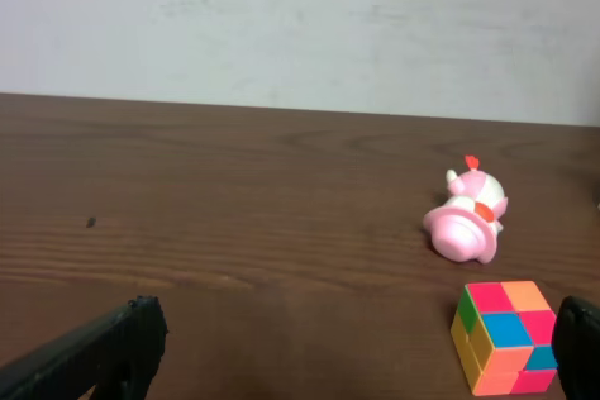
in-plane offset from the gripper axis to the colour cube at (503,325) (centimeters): 9.1 right; 11.7 down
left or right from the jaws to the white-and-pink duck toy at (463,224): right
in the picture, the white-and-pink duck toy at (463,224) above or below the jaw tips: above
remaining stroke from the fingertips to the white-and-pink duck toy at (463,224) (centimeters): 21.6
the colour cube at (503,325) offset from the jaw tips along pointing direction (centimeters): 10.9
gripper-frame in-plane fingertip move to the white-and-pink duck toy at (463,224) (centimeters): 9.2 right; 11.6 down
